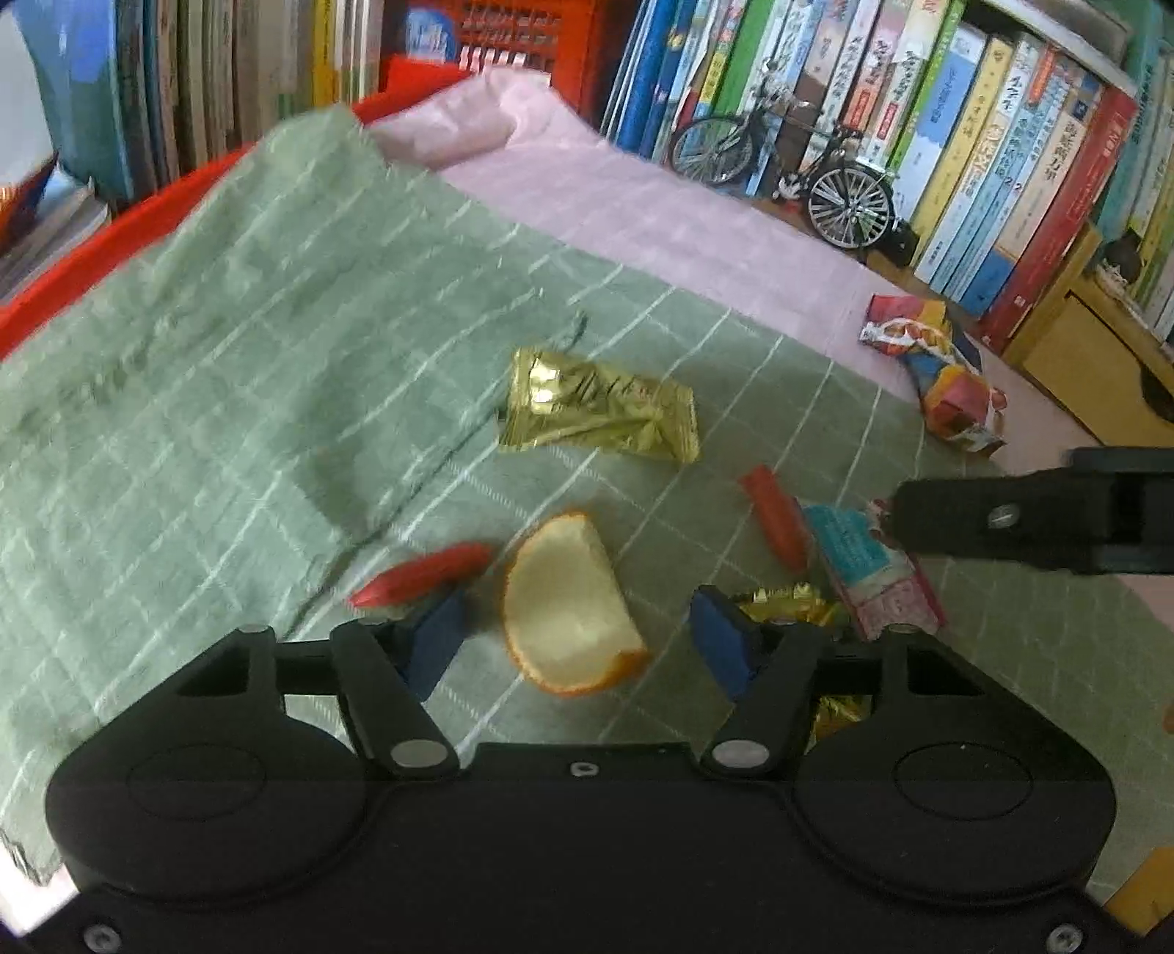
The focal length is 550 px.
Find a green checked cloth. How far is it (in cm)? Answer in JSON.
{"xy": [221, 382], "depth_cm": 19.4}
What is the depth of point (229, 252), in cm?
22.2
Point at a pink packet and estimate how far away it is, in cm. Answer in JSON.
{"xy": [874, 580], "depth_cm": 14.5}
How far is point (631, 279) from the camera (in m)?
0.271
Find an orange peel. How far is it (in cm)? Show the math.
Pixel: (569, 610)
Opposite edges: (503, 635), (619, 586)
Apparent span = √((619 − 503)² + (635 − 586)²) = 126 px
Physical span ≈ 3.7 cm
Distance from the camera = focal length × physical span ÷ apparent span = 550 × 3.7 ÷ 126 = 16.2 cm
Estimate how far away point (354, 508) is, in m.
0.172
